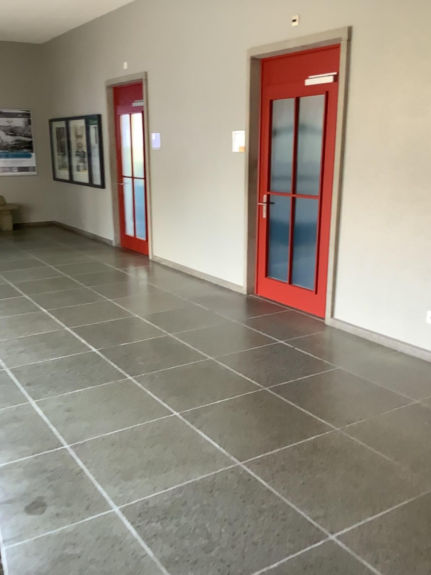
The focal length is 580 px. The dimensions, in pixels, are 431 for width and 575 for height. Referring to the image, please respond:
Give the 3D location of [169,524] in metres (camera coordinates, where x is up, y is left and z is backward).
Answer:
(-1.04, 0.20, -2.51)

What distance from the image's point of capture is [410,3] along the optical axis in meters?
4.13

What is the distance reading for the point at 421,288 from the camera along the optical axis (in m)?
4.37

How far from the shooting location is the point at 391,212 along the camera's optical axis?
14.8 feet

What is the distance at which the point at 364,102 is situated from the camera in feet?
15.1

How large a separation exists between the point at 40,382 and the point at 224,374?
1.28 meters

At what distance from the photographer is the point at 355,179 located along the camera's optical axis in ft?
15.7

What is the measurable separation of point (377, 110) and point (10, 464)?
358cm

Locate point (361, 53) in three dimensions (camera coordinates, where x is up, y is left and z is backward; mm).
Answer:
(1811, -1129, -4542)

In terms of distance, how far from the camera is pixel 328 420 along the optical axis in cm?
344

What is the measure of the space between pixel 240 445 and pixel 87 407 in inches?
41.5

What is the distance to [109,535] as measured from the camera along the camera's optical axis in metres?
2.43

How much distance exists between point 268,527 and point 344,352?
2.27 m

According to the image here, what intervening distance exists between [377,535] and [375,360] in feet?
6.88

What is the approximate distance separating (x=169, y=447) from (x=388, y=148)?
9.21 feet

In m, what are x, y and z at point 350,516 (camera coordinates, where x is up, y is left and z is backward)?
(-1.01, -0.60, -2.56)

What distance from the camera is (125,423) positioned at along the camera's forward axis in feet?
11.2

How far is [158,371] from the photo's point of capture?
166 inches
